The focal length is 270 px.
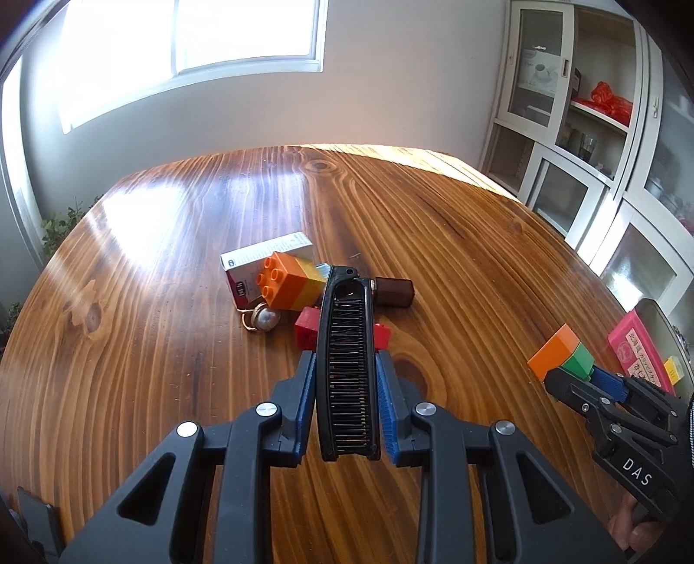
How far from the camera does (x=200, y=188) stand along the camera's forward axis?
410 mm

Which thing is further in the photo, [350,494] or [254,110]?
[254,110]

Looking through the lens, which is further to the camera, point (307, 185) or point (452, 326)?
point (307, 185)

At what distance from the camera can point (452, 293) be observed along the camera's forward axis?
258mm

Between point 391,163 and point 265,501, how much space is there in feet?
2.035

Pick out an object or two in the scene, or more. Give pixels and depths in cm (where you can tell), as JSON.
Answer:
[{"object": "pink box", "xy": [637, 354]}, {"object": "wooden table", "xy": [173, 282], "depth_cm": 24.1}, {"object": "white carton", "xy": [262, 253], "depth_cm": 20.6}, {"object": "dark brown bottle", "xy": [392, 292], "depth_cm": 22.8}, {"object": "orange-and-green block", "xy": [561, 354], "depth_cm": 12.9}, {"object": "red block", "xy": [310, 328], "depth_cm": 17.8}]

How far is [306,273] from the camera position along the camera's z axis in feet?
0.653

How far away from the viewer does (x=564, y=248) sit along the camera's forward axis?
0.374 meters

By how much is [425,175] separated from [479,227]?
20.7 cm

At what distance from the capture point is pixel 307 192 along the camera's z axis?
40.0 centimetres

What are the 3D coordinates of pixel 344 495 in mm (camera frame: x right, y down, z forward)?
(1, 124, 127)

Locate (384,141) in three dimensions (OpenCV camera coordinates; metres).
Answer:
(0.205, -0.730, 1.159)

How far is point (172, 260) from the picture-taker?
0.266m

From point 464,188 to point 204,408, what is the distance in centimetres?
57.3

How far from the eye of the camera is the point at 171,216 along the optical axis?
338mm

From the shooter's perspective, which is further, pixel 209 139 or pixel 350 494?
pixel 209 139

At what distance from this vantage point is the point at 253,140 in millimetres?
1012

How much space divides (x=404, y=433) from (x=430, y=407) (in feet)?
0.043
